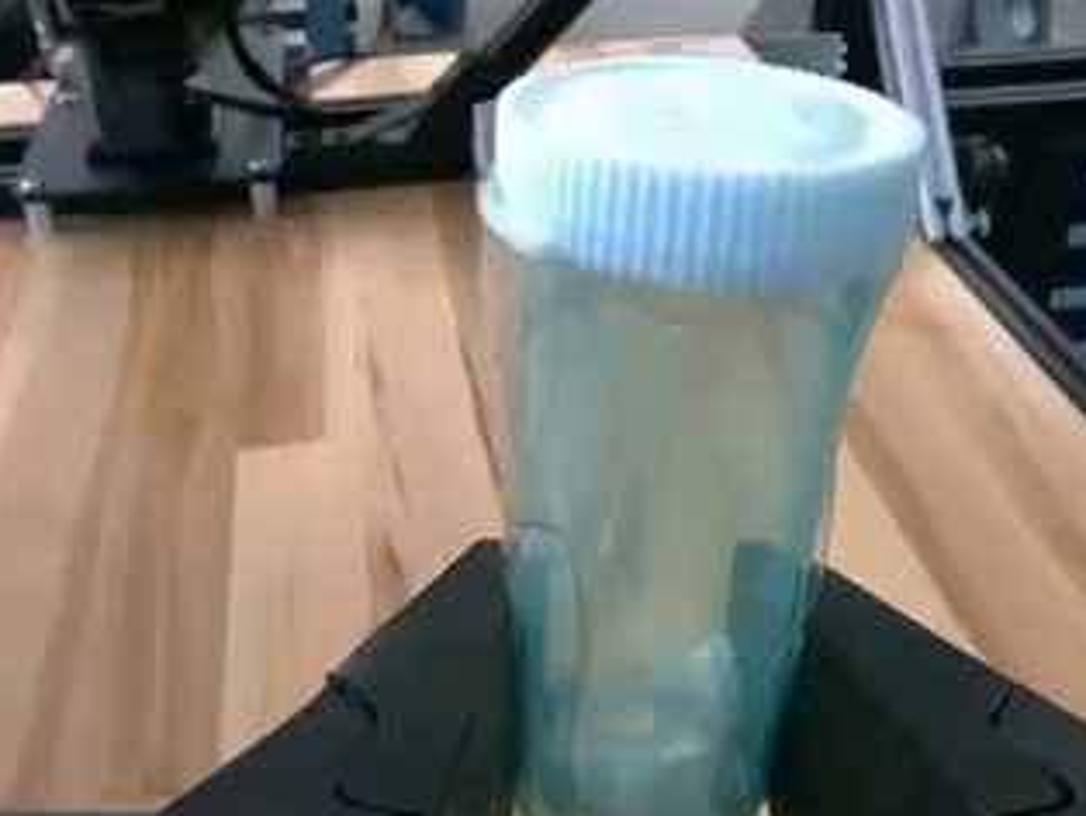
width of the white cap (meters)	0.027
